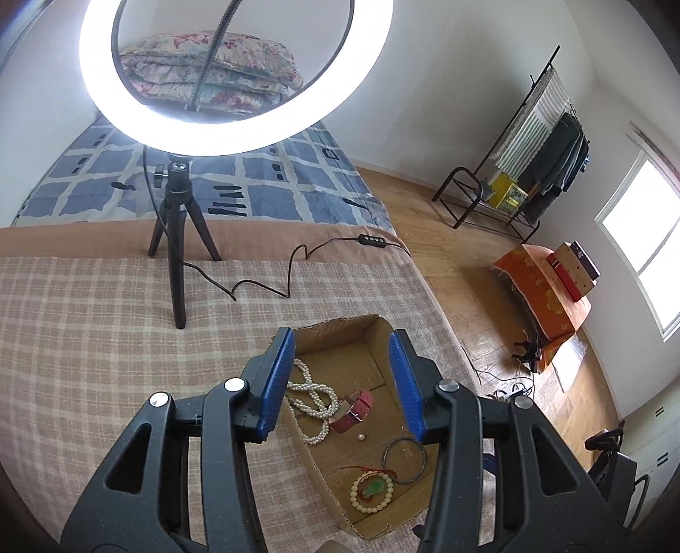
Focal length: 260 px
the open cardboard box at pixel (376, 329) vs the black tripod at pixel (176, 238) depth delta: 12 cm
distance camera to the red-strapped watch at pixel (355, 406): 26 cm
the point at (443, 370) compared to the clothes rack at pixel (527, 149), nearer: The point at (443, 370)
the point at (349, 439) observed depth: 28 cm
